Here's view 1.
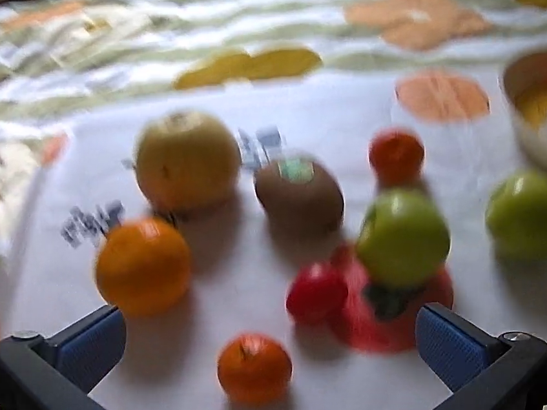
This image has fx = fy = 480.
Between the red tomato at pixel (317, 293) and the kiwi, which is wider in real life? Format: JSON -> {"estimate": "kiwi"}
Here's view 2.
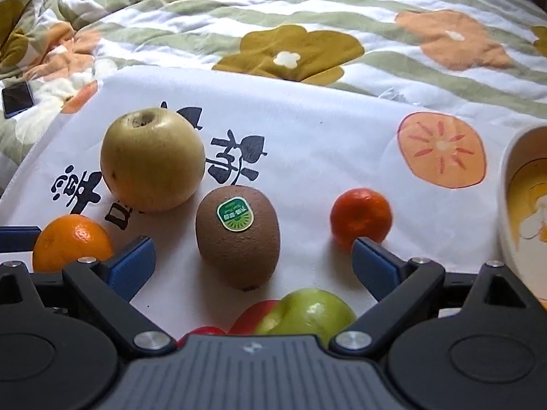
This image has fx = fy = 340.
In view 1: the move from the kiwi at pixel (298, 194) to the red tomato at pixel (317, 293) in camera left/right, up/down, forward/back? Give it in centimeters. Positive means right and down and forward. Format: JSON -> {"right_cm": 0.8, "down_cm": 5.3, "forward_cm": -3.9}
